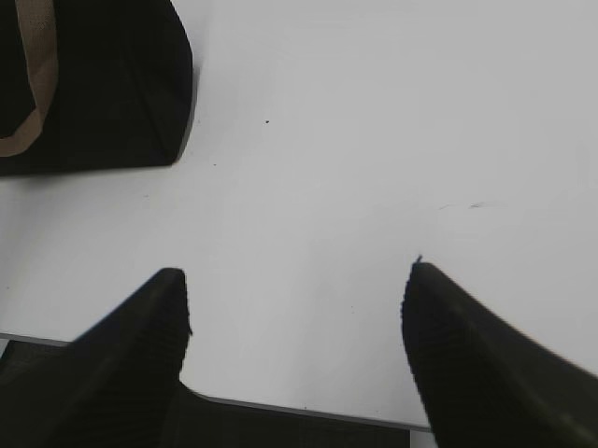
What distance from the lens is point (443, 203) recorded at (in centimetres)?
36.8

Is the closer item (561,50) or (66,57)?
(66,57)

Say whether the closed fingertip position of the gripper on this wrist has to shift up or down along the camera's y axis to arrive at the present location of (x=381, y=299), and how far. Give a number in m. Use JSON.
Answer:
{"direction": "down", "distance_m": 0.042}

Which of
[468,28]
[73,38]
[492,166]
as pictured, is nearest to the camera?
[73,38]

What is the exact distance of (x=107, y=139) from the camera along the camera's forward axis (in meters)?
0.40

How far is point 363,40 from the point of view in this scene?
48.0cm

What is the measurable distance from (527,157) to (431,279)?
31.9 cm

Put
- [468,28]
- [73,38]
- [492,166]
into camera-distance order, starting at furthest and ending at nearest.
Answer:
[468,28]
[492,166]
[73,38]

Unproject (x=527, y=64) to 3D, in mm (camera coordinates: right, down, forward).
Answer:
(212, -133, 433)

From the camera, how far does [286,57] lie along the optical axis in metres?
0.48

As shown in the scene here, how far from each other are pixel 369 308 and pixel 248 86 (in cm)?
25.6

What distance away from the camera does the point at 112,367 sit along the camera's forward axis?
7.5 cm

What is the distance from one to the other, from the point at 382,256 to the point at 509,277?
0.09 meters

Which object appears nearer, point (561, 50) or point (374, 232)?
point (374, 232)

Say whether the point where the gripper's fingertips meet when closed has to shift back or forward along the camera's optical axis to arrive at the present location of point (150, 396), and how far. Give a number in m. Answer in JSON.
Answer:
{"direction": "back", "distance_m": 0.027}

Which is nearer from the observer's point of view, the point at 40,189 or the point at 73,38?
the point at 73,38

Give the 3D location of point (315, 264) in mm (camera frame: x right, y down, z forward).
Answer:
(11, 45, 356)

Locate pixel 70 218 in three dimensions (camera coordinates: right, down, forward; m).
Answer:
(-0.199, 0.010, 0.399)

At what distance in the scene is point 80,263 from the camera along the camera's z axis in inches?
14.80

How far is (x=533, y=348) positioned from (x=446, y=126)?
0.35m

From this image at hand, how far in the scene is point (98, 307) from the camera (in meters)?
0.35

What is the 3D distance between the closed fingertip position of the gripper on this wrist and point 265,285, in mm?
234

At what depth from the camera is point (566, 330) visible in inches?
12.05

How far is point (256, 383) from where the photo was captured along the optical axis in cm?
31.6

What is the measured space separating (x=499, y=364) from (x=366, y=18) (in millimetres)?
483

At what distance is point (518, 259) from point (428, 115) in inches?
6.06

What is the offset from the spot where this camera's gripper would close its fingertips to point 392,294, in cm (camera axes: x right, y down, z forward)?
(6.8, 3.9, 21.5)
